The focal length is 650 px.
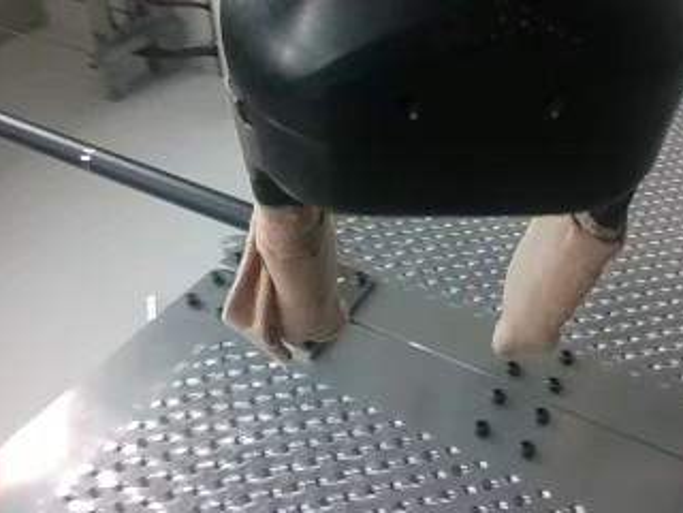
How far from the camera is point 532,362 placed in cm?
46.3

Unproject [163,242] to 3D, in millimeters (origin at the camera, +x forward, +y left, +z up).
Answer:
(1757, 469, 36)

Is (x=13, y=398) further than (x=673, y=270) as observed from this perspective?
Yes

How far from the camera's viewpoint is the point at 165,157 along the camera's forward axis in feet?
6.46

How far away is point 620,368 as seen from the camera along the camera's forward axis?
1.501 ft

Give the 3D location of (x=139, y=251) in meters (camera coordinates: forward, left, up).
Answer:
(1.724, 0.520, 0.013)

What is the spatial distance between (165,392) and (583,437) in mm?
279

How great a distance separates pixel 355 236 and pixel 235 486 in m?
0.26

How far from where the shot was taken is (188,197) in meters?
0.69

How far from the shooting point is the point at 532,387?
446 mm

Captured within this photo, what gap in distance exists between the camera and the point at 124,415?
0.43 meters

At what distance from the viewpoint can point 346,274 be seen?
0.53 meters

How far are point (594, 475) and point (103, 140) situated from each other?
1943 millimetres

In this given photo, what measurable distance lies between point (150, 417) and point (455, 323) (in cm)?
22.8

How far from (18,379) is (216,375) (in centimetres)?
111.1

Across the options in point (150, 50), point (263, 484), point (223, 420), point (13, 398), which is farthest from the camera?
point (150, 50)

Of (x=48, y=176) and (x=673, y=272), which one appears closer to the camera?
(x=673, y=272)

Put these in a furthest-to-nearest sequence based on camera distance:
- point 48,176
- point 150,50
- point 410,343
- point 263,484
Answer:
point 150,50, point 48,176, point 410,343, point 263,484

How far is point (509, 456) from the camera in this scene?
0.40m

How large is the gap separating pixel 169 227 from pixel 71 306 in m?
0.35

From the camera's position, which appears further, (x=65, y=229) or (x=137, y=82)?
(x=137, y=82)

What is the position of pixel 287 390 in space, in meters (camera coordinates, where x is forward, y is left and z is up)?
(0.446, 0.037, -0.092)

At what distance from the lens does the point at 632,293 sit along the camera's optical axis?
1.707ft
